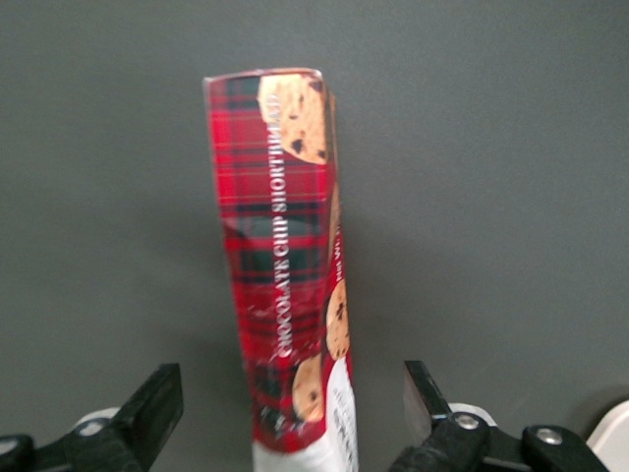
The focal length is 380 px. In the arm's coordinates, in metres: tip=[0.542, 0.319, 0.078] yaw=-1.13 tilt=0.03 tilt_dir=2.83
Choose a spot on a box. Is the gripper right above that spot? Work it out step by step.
Box: pixel (280, 257)
Where the gripper would land: (289, 363)
Error right in the image ≈ -0.001 m
Error up in the image ≈ 0.050 m
Image right, in the arm's axes = (cos(yaw), sin(yaw)) = (cos(-1.13), sin(-1.13)) = (0.427, -0.904)
Image up, in the arm's axes = (-sin(yaw), cos(yaw)) = (0.904, 0.427)
Move = error right × image right + error up × image up = -0.001 × (0.427, -0.904) + 0.050 × (0.904, 0.427) = (0.045, 0.022) m
Target = tip + move = (0.542, 0.319) + (0.045, 0.022) = (0.587, 0.341) m
Distance to move = √(0.045² + 0.022²) = 0.050 m
Lined up (within 0.02 m)? 0.050 ≥ 0.02, so no
